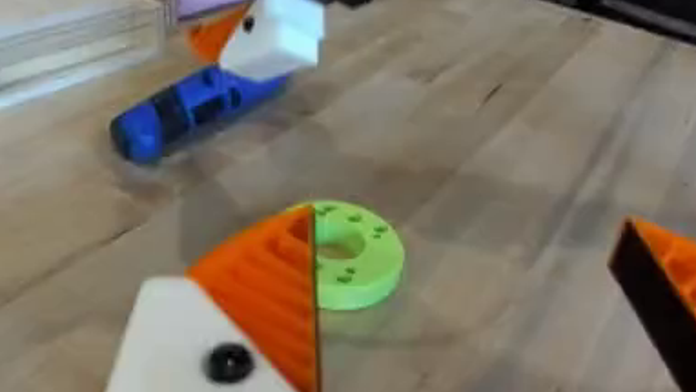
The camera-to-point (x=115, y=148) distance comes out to 512 mm.
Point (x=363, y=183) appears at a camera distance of 523 mm.
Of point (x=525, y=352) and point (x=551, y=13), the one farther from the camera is point (x=551, y=13).
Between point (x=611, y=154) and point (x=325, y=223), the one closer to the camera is point (x=325, y=223).
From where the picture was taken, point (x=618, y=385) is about 390 mm away.
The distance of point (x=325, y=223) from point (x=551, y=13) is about 625 mm.
